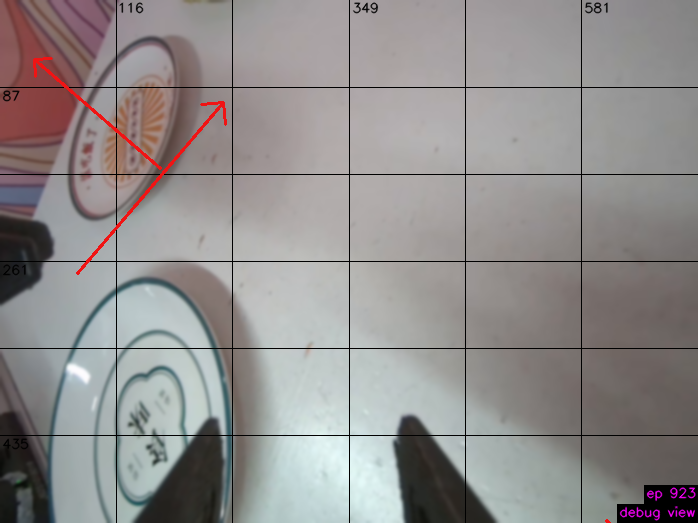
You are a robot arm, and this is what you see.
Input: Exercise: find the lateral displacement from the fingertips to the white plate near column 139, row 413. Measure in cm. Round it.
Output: 13 left
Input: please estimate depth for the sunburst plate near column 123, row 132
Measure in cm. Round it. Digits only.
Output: 37
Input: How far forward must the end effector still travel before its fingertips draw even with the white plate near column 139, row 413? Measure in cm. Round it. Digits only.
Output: 12
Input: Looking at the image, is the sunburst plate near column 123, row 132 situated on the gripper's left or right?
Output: left
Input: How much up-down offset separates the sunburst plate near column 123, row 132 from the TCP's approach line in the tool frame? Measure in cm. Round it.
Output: 1 up
